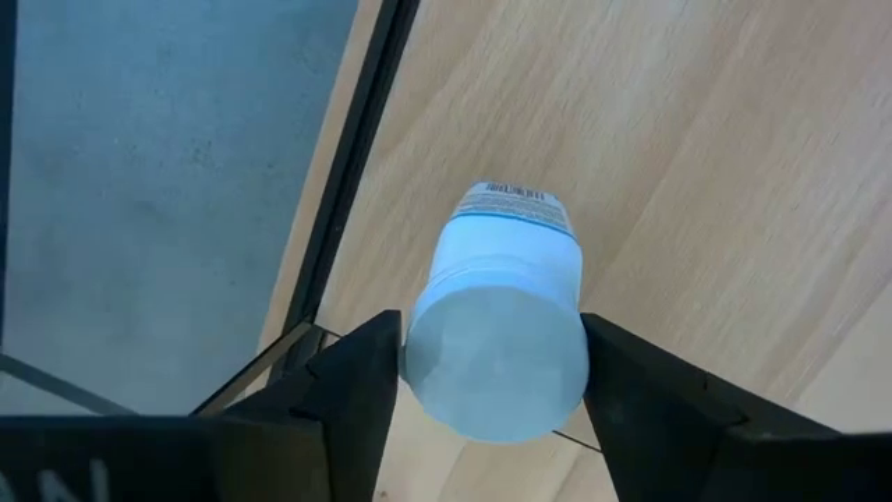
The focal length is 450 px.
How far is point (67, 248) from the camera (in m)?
1.081
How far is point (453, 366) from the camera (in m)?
0.088
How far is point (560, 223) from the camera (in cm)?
12.2
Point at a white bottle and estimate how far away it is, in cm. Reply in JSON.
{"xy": [496, 350], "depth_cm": 8.6}
